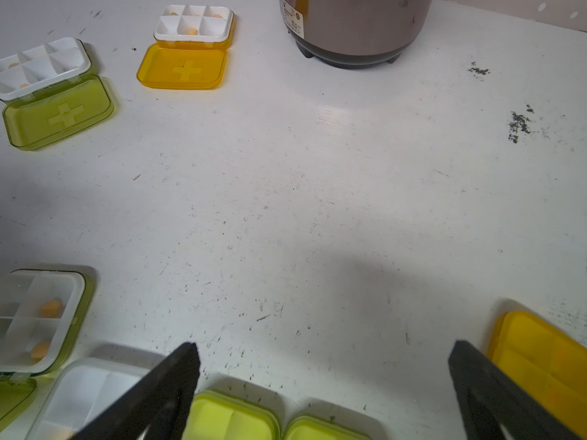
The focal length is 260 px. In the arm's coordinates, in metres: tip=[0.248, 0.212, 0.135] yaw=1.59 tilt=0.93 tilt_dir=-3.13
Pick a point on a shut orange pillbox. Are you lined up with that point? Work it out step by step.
Shut orange pillbox: at (547, 370)
Going straight down, the gripper lands at: (325, 350)
Offset right in the image ≈ 0.165 m
Offset up in the image ≈ -0.011 m
Image right, in the arm's axes = (cos(yaw), sin(yaw)) = (cos(1.59), sin(1.59)) = (-0.019, 1.000)
Image up, in the arm's axes = (-sin(yaw), cos(yaw)) = (-1.000, -0.019)
Move = offset right × image right + offset up × image up = 0.165 × (-0.019, 1.000) + (-0.011) × (-1.000, -0.019) = (0.008, 0.165) m
New position = tip + move = (0.248, 0.212) + (0.008, 0.165) = (0.256, 0.377) m
Distance to move = √(0.008² + 0.165²) = 0.165 m
Lined up (within 0.02 m)? 0.165 ≥ 0.02, so no
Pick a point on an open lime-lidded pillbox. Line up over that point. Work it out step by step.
Open lime-lidded pillbox: at (40, 65)
Going straight down, the gripper lands at: (325, 350)
Offset right in the image ≈ -0.333 m
Offset up in the image ≈ 0.273 m
Image right, in the arm's axes = (cos(yaw), sin(yaw)) = (cos(1.59), sin(1.59)) = (-0.019, 1.000)
Image up, in the arm's axes = (-sin(yaw), cos(yaw)) = (-1.000, -0.019)
Move = offset right × image right + offset up × image up = -0.333 × (-0.019, 1.000) + 0.273 × (-1.000, -0.019) = (-0.267, -0.338) m
New position = tip + move = (0.248, 0.212) + (-0.267, -0.338) = (-0.019, -0.126) m
Distance to move = √((-0.267)² + (-0.338)²) = 0.431 m
Lined up already (within 0.02 m)? 0.431 ≥ 0.02, so no
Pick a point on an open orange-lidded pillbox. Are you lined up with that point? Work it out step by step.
Open orange-lidded pillbox: at (182, 67)
Going straight down, the gripper lands at: (325, 350)
Offset right in the image ≈ -0.183 m
Offset up in the image ≈ 0.298 m
Image right, in the arm's axes = (cos(yaw), sin(yaw)) = (cos(1.59), sin(1.59)) = (-0.019, 1.000)
Image up, in the arm's axes = (-sin(yaw), cos(yaw)) = (-1.000, -0.019)
Move = offset right × image right + offset up × image up = -0.183 × (-0.019, 1.000) + 0.298 × (-1.000, -0.019) = (-0.295, -0.189) m
New position = tip + move = (0.248, 0.212) + (-0.295, -0.189) = (-0.047, 0.023) m
Distance to move = √((-0.295)² + (-0.189)²) = 0.350 m
Lined up (within 0.02 m)? 0.350 ≥ 0.02, so no
